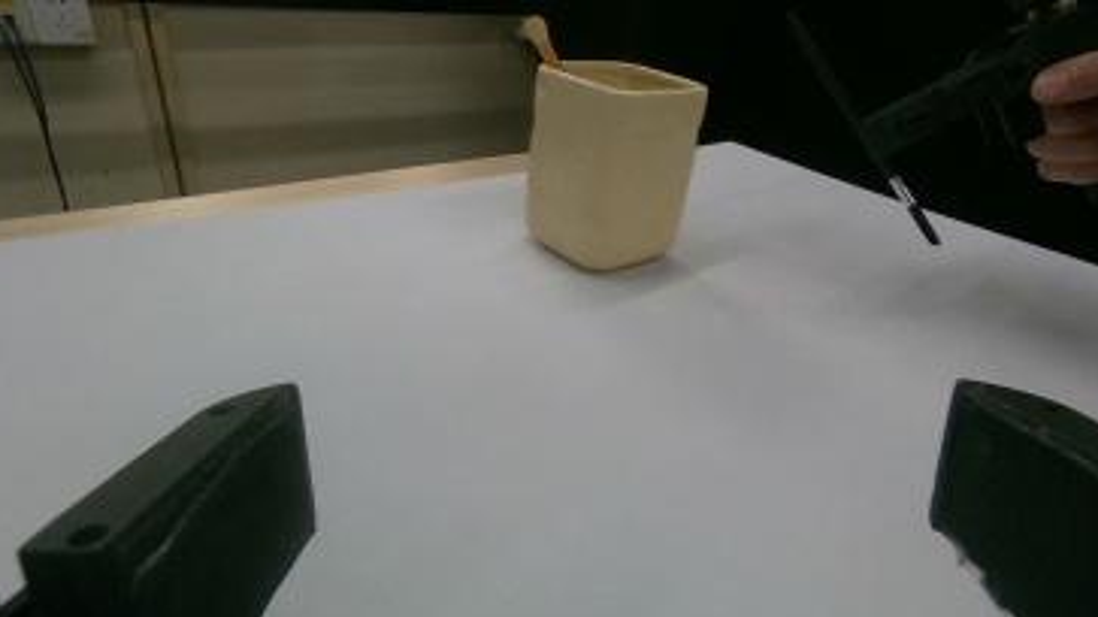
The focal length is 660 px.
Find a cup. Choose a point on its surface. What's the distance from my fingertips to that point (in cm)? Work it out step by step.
Where the fingertips would meet: pixel (617, 401), depth ≈ 11.2 cm
Cup: pixel (615, 110), depth ≈ 35.1 cm
Forward = object depth − fingertip depth = 35.1 − 11.2 = 23.9 cm
Right of the fingertips ≈ 2.2 cm
Down from the fingertips ≈ -14.2 cm
Distance = √(forward² + right² + down²) = √(23.9² + 2.2² + (-14.2)²) = 27.9 cm
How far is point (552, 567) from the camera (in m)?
0.22
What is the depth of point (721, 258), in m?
0.45
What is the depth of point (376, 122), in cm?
159.2
